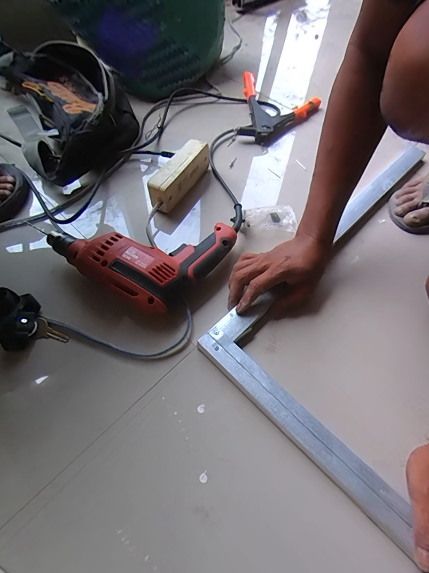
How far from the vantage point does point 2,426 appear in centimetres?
35.7

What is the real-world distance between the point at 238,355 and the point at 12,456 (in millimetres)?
285

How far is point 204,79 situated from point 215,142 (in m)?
0.287

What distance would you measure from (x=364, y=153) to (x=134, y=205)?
474 millimetres

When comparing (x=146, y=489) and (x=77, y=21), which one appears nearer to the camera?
(x=146, y=489)

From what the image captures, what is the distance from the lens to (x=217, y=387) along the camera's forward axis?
38.5cm

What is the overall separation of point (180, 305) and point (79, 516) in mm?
254

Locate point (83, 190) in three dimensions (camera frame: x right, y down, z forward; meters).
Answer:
(-0.255, -0.187, 0.583)

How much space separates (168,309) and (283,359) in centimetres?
17.1

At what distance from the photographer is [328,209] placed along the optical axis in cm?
42.2

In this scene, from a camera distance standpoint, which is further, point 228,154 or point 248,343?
point 228,154

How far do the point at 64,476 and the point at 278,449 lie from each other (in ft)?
0.794

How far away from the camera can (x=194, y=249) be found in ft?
1.459

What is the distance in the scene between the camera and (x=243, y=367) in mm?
379

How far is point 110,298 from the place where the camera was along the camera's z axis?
398mm

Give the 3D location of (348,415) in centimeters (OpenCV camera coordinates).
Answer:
(17.0, 16.3, 38.0)

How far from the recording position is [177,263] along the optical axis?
424 millimetres

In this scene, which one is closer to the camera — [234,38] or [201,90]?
[201,90]

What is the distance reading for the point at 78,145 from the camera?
54.4 cm

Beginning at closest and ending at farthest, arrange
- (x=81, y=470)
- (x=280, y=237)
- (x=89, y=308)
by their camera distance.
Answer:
(x=81, y=470) → (x=89, y=308) → (x=280, y=237)

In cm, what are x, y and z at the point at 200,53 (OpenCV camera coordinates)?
(-3.5, -59.0, 75.9)

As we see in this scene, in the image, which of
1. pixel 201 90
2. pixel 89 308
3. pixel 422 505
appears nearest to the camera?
pixel 422 505

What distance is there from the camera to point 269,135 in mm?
675
